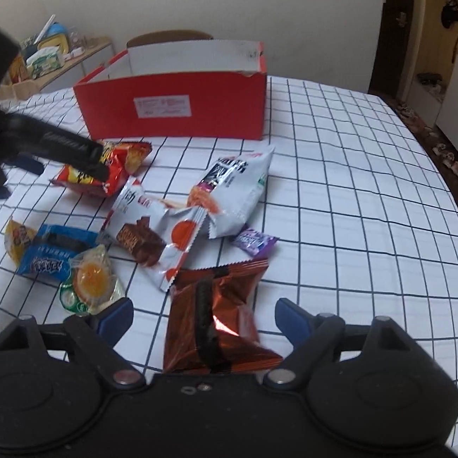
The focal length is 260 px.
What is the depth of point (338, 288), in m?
0.216
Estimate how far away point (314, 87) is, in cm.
47.8
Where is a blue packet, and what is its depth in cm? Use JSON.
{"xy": [53, 254], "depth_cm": 22.6}
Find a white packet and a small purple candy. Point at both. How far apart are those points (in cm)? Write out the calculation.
White packet: at (236, 190), depth ≈ 25.7 cm
Small purple candy: at (254, 241), depth ≈ 23.8 cm
Offset in the image plane ≈ 5.3 cm
Depth offset = 25.7 − 23.8 = 1.9 cm
Total distance = √(offset in the image plane² + depth offset²) = √(5.3² + 1.9²) = 5.6 cm
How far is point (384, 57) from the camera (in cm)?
174.8
